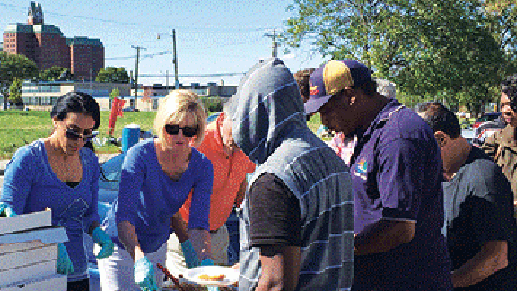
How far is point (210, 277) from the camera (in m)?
3.176
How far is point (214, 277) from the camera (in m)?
3.207
